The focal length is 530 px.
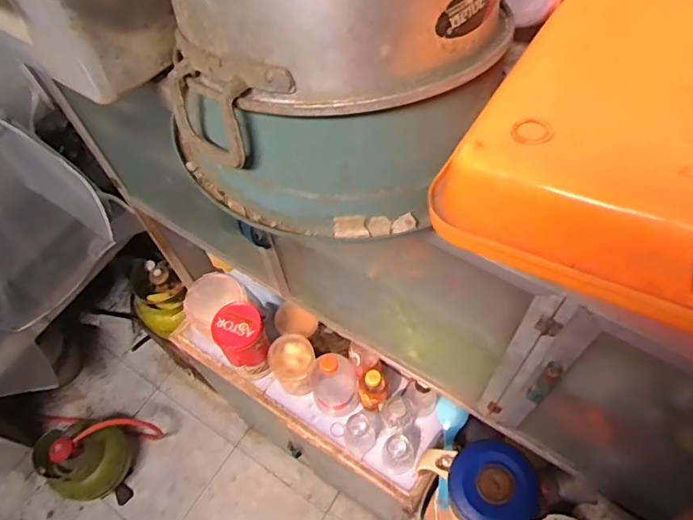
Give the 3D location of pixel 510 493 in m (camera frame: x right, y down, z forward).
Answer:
(0.252, 0.357, 0.808)

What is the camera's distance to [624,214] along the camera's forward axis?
0.262m

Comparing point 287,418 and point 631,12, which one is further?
point 287,418

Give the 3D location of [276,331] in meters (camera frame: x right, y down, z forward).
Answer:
(-0.157, 0.160, 1.175)

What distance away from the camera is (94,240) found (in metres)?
1.649

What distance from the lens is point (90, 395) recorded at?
213.0 centimetres

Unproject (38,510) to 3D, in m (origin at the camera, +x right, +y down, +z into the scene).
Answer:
(-1.171, 0.955, 2.006)

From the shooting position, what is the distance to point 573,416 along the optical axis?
531 millimetres

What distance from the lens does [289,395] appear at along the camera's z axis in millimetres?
1134

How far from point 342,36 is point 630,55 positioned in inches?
7.14

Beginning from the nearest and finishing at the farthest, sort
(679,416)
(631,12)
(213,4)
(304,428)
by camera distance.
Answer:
1. (213,4)
2. (631,12)
3. (679,416)
4. (304,428)

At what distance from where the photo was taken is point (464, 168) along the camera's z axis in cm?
30.4

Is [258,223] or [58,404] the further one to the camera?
[58,404]

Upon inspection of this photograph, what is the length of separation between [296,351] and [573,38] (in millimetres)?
840

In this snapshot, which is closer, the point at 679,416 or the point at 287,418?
the point at 679,416

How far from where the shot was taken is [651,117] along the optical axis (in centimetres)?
29.2

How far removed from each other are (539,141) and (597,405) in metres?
0.299

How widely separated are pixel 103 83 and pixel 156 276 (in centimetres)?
115.0

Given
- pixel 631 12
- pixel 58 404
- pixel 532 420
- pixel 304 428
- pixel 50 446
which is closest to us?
pixel 631 12

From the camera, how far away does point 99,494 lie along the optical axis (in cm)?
188.9

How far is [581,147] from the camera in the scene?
289mm

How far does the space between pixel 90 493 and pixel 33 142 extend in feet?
4.044

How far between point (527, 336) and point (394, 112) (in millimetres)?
240
